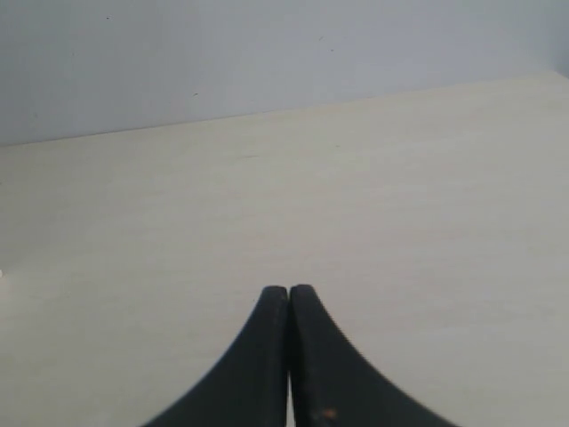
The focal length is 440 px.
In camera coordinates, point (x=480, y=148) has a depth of 0.516 meters.
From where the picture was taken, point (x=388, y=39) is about 0.621 meters away.
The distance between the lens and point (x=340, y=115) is 0.640 meters.
